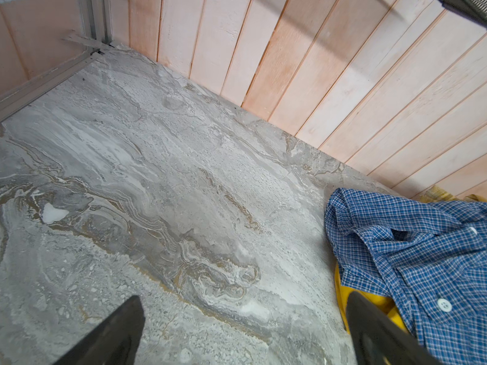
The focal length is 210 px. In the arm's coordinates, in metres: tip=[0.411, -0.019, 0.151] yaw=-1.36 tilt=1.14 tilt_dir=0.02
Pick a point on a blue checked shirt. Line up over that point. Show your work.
Blue checked shirt: at (452, 257)
Going straight down, the gripper lands at: (187, 329)
Error right in the image ≈ 0.297 m
Error up in the image ≈ 0.067 m
Image right, in the arm's axes = (cos(yaw), sin(yaw)) = (cos(-1.36), sin(-1.36)) = (0.209, -0.978)
Image up, in the arm's axes = (-sin(yaw), cos(yaw)) = (0.978, 0.209)
Move = error right * image right + error up * image up = 0.297 * (0.209, -0.978) + 0.067 * (0.978, 0.209) = (0.128, -0.276) m
New position = tip + move = (0.411, -0.019) + (0.128, -0.276) = (0.539, -0.295) m
Distance to move = sqrt(0.128^2 + (-0.276)^2) = 0.304 m
Lined up already (within 0.02 m)? 0.304 >= 0.02, so no
